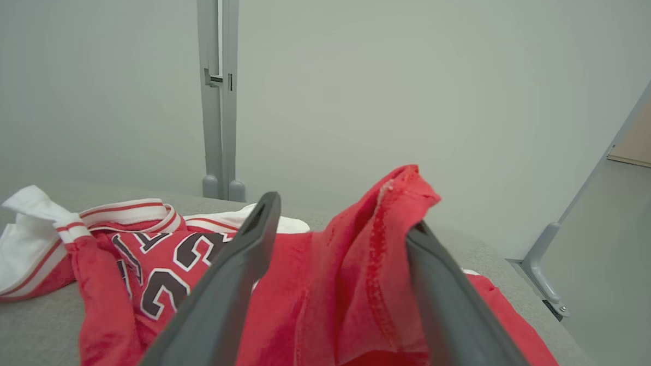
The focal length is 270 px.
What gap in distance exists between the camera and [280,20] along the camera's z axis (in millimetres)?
518

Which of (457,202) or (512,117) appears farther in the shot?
(457,202)

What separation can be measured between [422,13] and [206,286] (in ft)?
2.02

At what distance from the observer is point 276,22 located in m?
0.52

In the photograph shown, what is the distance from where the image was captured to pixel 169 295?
0.684ft

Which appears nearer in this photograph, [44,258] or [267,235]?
[267,235]

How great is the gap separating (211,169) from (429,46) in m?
0.58

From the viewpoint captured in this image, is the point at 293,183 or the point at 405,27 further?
the point at 293,183

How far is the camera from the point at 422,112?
61.2 cm

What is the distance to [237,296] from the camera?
70 mm

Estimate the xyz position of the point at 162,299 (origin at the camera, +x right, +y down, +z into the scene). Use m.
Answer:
(-0.127, 0.091, 0.207)

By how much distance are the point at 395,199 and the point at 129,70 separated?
69.6 centimetres

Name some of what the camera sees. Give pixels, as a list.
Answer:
- red garment (323, 287)

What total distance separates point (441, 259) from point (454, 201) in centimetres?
73.1

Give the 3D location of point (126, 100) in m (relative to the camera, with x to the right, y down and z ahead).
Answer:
(-0.454, -0.190, 0.594)

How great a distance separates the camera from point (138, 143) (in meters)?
0.64

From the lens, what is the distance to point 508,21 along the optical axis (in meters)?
0.52

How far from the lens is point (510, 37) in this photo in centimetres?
53.8
